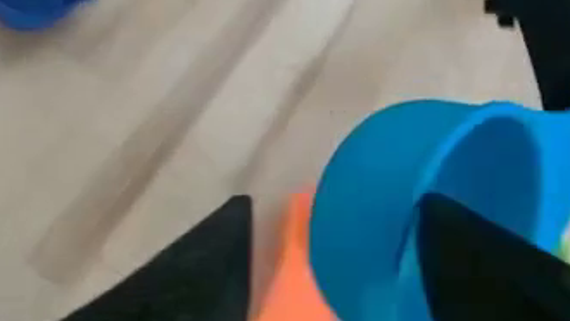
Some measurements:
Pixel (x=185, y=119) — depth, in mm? About 321 millimeters.
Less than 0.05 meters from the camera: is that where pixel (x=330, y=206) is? No.
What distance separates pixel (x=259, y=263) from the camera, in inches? About 12.4 inches.
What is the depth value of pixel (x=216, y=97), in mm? About 337 millimeters.
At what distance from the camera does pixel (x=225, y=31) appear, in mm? About 356 millimeters.
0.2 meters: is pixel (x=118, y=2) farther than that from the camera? Yes.
